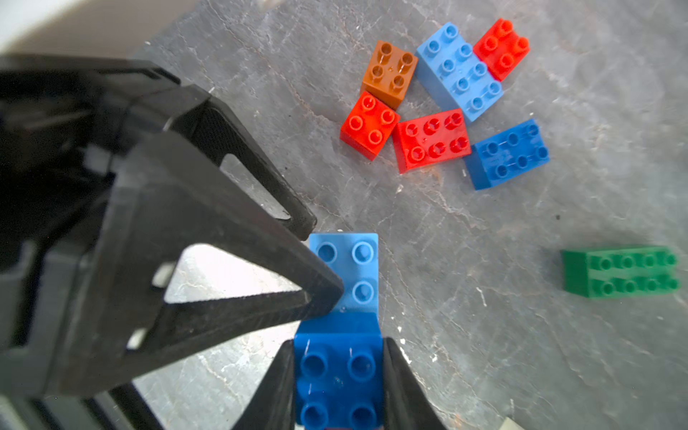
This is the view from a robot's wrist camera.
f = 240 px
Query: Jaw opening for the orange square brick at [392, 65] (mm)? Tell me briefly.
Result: The orange square brick at [392, 65] is roughly 30 millimetres across.
